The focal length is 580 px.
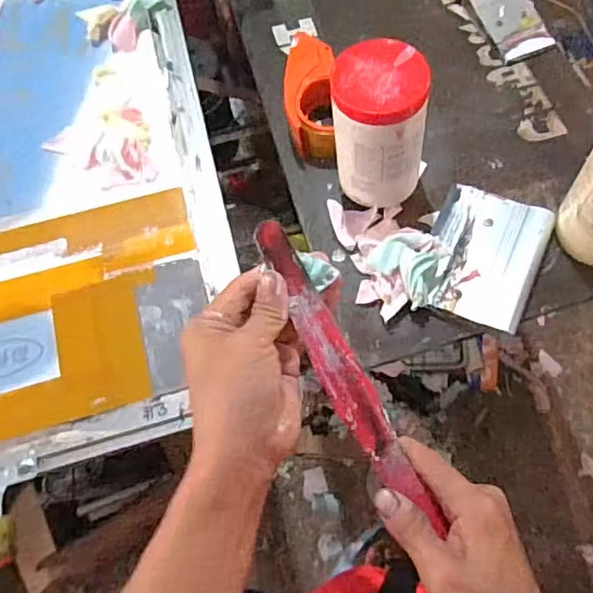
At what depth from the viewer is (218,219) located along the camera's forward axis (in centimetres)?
64.8

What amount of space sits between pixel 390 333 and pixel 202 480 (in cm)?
31.4

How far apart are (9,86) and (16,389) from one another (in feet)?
1.26

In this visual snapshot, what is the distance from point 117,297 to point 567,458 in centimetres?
115.0

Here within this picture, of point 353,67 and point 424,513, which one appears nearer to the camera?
point 424,513

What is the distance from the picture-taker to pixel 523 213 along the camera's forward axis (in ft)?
2.04

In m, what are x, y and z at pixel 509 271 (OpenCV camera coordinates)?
(0.227, -0.029, 0.599)

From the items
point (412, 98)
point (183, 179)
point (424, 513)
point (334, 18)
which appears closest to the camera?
point (424, 513)

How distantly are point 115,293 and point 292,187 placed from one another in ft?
0.77

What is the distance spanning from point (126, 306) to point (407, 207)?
1.083ft

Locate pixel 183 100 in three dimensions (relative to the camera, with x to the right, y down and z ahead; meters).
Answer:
(-0.134, -0.238, 0.686)

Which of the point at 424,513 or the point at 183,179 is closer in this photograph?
the point at 424,513

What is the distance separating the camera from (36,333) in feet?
2.11

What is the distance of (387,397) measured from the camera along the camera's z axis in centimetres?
140.8

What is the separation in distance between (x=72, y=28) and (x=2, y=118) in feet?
0.49

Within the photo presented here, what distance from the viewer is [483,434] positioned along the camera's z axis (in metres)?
1.41

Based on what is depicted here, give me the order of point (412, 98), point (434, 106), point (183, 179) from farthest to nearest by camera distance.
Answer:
point (434, 106)
point (183, 179)
point (412, 98)

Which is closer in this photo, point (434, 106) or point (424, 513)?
point (424, 513)

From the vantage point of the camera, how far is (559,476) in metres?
1.34

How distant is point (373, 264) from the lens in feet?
2.00

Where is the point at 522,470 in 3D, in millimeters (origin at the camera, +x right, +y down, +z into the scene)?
(536, 401, 1367)

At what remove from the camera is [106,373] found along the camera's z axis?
62.3 cm

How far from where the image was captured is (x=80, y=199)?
69.0 centimetres
